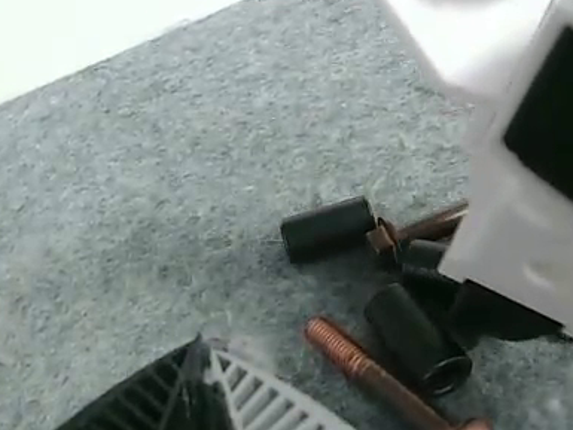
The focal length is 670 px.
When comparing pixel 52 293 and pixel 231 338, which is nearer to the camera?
pixel 231 338

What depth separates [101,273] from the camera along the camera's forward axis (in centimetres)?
28.3

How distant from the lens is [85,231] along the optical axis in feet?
1.005

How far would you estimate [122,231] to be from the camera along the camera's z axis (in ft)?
0.980

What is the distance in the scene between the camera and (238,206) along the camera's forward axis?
0.289 m

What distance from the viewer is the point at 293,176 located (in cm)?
29.4

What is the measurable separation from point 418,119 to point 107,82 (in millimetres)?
199

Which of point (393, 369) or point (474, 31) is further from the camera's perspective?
point (393, 369)

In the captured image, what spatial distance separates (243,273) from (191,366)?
0.134 m

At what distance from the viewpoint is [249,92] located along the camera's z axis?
35.2 centimetres

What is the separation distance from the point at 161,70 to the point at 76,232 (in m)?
0.130

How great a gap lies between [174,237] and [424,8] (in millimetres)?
173

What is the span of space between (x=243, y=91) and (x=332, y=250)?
0.450 feet

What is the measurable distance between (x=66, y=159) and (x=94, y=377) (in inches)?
6.01

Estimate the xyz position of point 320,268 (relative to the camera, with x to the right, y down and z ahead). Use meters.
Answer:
(0.013, 0.020, 0.250)

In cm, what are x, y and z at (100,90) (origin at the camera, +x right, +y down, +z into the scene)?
(-11.1, -7.5, 40.0)

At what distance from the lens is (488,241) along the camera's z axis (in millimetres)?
145

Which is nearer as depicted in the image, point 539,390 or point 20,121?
point 539,390

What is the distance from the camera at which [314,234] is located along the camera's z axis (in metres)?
0.246

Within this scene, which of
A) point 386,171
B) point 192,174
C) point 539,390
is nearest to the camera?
point 539,390

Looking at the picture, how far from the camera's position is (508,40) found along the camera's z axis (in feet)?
0.458

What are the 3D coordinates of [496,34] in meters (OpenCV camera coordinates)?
(0.042, -0.036, 0.140)

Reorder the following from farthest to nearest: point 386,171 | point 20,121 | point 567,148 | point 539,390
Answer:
point 20,121 → point 386,171 → point 539,390 → point 567,148
